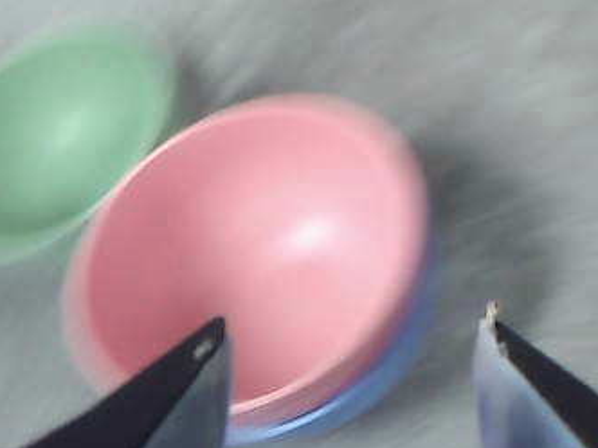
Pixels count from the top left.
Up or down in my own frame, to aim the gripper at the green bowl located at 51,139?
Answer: In the gripper frame, the vertical direction toward the green bowl located at 51,139 is down.
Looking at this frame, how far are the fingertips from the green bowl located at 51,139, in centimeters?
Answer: About 44.6 centimeters from the green bowl located at 51,139.
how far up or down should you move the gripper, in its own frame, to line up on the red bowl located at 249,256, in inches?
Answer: The gripper's vertical error to the red bowl located at 249,256, expressed in its own frame, is 4.1 inches down.
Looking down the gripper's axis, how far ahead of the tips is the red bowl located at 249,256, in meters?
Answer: About 0.240 meters along the axis.
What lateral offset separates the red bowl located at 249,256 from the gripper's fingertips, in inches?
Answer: 2.0 inches left.
